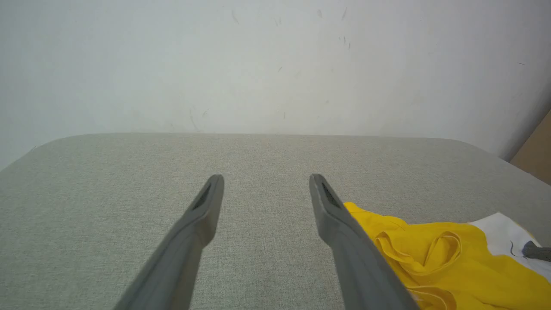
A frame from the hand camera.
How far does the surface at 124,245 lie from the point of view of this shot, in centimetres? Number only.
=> 21.1
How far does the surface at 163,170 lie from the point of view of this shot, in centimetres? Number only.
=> 32.2
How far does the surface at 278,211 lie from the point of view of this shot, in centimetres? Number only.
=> 26.1
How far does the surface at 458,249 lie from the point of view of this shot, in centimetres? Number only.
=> 19.6
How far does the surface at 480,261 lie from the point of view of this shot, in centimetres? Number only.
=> 19.2
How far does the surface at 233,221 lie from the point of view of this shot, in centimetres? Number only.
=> 24.3
